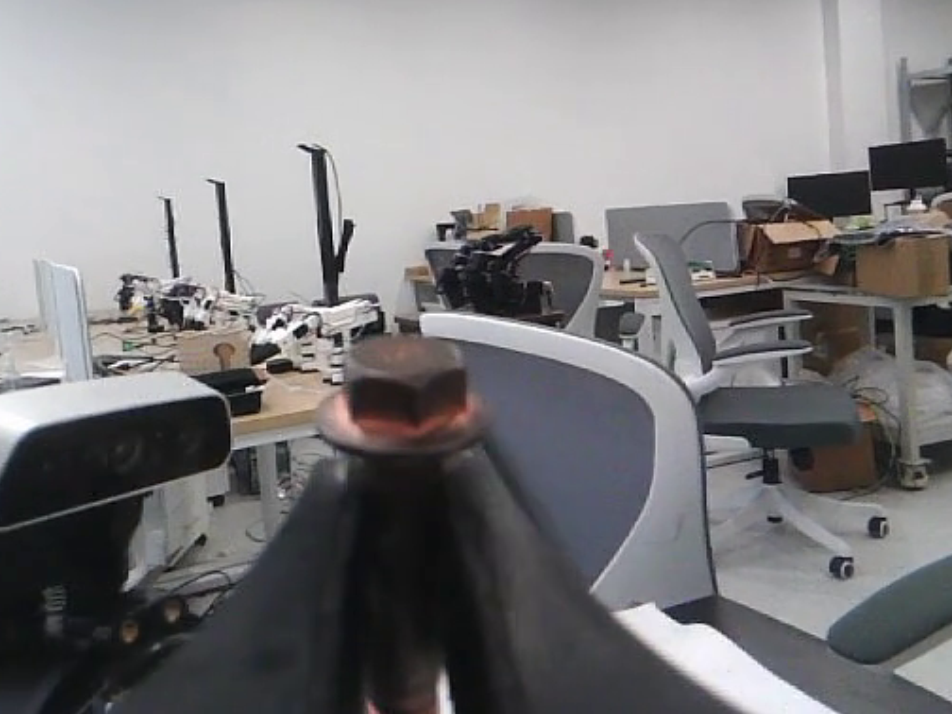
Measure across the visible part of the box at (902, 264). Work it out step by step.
Real size ≈ 20.5 cm
Opposite edges: (902, 238), (902, 297)
Apparent size = 297 - 238 = 59 px
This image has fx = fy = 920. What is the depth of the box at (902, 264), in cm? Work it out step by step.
Depth = focal length × real size / apparent size = 920 × 20.5 / 59 = 319.7 cm
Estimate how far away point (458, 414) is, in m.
0.108
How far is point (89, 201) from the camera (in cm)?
460.2
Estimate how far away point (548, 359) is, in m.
1.077
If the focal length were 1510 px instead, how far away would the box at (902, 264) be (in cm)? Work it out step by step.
Depth = focal length × real size / apparent size = 1510 × 20.5 / 59 = 524.7 cm
